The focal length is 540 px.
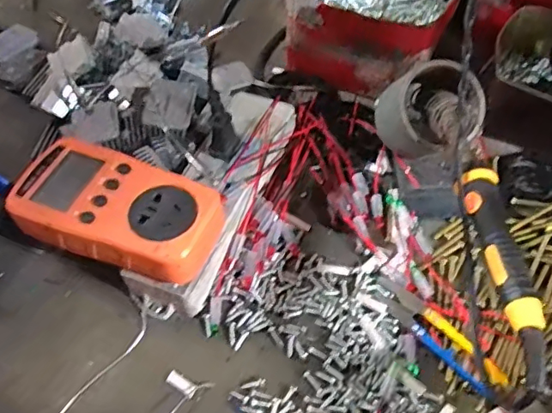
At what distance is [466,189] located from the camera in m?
0.314

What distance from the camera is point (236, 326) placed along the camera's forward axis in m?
0.357

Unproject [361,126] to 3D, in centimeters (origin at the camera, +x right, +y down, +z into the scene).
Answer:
(7.3, -6.8, 45.6)

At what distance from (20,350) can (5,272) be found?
61mm

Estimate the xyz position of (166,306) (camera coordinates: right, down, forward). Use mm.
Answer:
(-73, 66, 361)

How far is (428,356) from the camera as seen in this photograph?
13.54 inches

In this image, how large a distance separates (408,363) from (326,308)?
63mm

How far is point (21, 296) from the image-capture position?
0.372 metres

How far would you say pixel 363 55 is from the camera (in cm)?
45.6

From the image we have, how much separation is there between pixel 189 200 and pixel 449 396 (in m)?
0.203

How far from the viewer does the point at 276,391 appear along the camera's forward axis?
0.333m

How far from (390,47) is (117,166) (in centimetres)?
23.9

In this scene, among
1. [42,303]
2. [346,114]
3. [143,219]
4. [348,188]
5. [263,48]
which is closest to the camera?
[143,219]

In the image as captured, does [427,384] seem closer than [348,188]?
Yes

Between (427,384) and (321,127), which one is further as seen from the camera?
(321,127)

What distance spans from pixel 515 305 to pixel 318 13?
288mm

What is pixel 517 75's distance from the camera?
1.607ft

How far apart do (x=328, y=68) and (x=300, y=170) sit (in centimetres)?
10.8

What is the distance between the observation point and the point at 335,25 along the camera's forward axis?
44.5 cm

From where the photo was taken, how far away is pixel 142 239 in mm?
320

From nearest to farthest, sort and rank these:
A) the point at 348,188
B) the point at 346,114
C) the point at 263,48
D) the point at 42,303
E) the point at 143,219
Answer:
the point at 143,219
the point at 42,303
the point at 348,188
the point at 346,114
the point at 263,48

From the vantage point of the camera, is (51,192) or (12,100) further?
(12,100)

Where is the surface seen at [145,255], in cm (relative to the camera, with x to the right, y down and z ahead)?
(-7.5, 2.9, 31.5)
